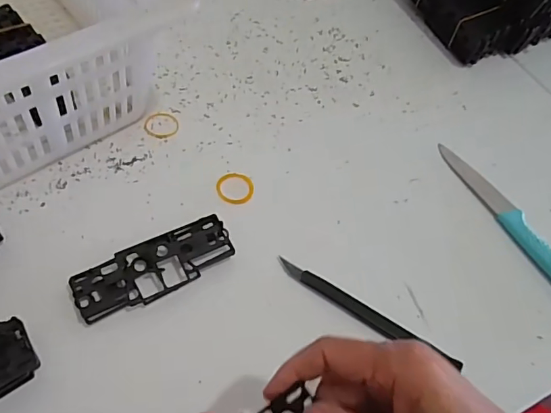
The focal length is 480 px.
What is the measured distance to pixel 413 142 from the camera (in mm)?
471

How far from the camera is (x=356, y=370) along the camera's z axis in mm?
232

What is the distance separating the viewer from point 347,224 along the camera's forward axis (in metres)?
0.414

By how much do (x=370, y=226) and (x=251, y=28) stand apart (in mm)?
266

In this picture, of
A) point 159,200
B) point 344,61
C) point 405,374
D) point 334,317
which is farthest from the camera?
point 344,61

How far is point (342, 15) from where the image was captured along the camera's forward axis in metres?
0.563

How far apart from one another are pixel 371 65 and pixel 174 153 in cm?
24.0

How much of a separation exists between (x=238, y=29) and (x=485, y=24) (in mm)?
261

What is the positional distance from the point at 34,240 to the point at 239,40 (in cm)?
29.9

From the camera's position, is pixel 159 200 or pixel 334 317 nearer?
pixel 334 317

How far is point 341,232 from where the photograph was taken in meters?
0.408

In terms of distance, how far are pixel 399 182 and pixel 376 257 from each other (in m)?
0.081

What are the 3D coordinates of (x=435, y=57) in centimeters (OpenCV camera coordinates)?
(17.6, -16.7, 54.0)

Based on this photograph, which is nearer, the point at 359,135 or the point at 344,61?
the point at 359,135

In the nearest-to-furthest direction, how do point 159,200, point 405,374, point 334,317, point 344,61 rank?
point 405,374
point 334,317
point 159,200
point 344,61

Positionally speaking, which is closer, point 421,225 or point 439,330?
point 439,330

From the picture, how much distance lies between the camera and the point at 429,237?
419 millimetres

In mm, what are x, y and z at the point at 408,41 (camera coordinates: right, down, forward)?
(149, -188, 550)

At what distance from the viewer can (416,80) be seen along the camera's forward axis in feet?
1.696

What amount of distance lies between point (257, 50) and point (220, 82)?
6.4 cm

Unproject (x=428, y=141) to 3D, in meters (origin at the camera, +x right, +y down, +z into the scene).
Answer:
(0.147, -0.064, 0.475)

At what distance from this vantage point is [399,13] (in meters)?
0.576

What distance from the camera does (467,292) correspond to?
39.8 centimetres
